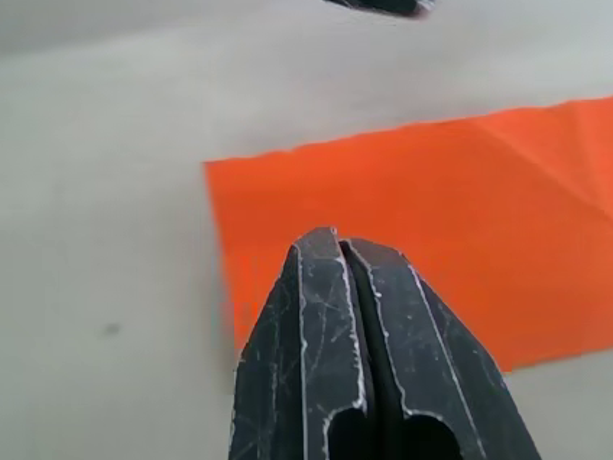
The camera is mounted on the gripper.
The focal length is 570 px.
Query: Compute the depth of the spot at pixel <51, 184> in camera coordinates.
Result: 0.212 metres
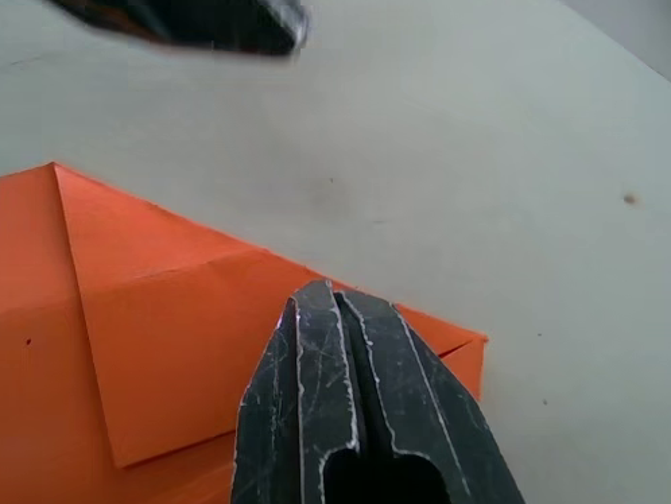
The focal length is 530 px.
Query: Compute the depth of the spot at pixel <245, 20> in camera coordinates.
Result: 0.074 metres
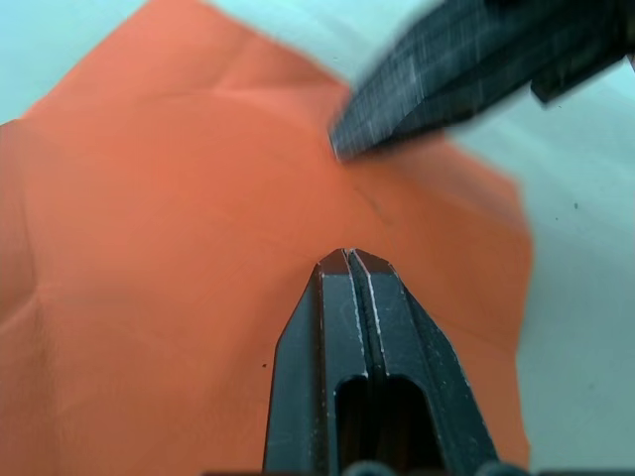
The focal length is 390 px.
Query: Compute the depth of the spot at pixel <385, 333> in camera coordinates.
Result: 0.063 metres
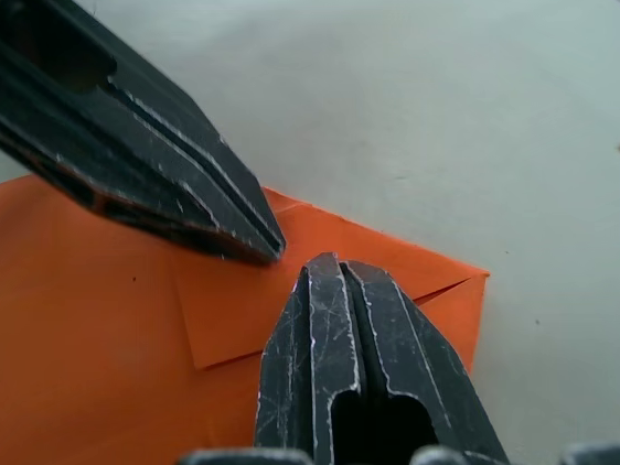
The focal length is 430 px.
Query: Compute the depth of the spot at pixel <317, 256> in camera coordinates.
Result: 0.105 metres
